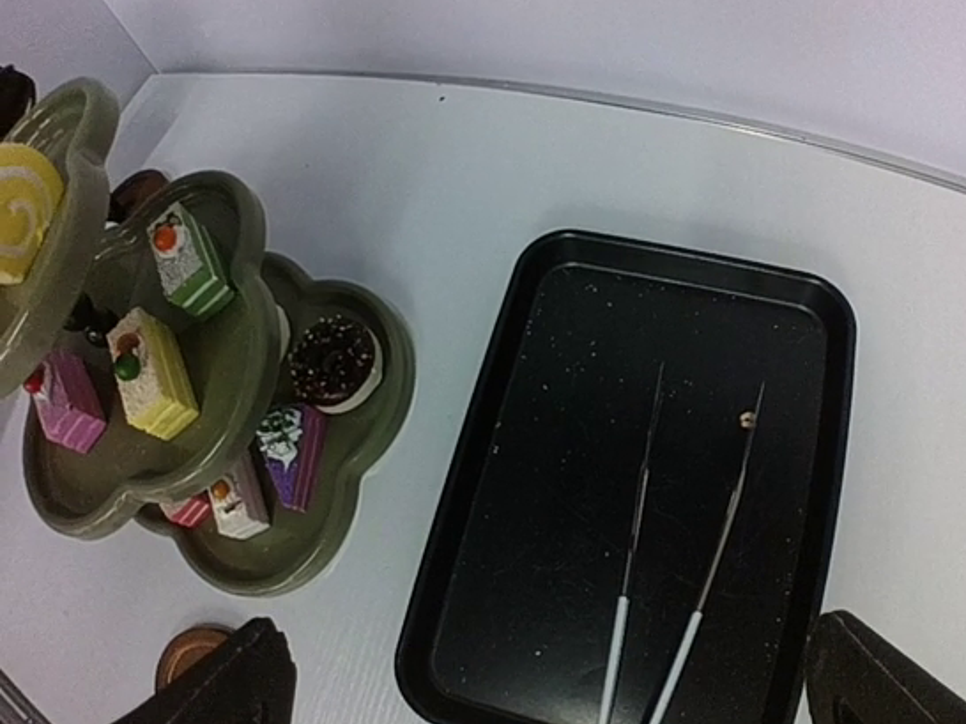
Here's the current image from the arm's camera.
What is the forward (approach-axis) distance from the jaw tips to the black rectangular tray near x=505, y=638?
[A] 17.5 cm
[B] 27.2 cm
A

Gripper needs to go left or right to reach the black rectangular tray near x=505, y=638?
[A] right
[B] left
B

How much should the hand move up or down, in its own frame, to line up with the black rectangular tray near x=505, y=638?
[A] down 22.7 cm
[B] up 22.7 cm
A

